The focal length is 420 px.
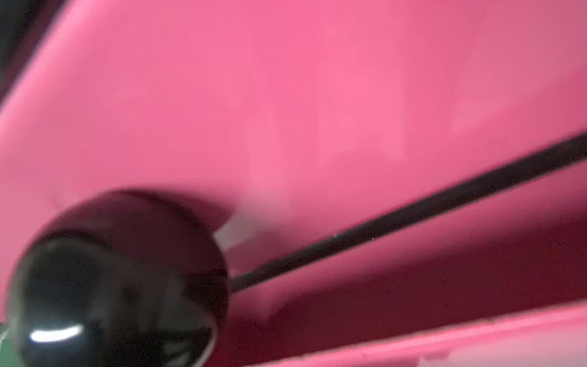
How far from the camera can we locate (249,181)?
62mm

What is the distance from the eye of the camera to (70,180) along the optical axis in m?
0.067

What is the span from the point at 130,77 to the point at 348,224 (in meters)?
0.039

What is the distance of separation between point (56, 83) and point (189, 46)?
1.7cm

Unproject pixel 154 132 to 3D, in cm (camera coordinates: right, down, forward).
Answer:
(-1.7, -0.6, 5.6)

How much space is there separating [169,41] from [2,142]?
0.031 meters

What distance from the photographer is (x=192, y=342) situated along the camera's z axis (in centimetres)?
6.4

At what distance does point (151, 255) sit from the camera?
6.1 cm

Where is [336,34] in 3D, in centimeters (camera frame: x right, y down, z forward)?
(0.5, -1.4, 4.3)

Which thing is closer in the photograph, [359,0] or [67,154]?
[359,0]

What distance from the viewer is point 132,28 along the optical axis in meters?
0.045

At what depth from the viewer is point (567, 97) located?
4.4 cm

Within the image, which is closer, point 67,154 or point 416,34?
point 416,34

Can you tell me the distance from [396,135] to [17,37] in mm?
42

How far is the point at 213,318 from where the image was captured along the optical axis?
0.217 ft

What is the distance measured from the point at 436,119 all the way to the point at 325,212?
2.6cm

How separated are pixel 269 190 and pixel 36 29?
0.032 metres

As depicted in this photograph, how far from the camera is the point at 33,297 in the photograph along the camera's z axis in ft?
0.199

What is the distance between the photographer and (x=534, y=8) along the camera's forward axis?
38mm

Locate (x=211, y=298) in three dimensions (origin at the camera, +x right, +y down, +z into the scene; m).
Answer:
(-0.012, 0.016, 0.066)
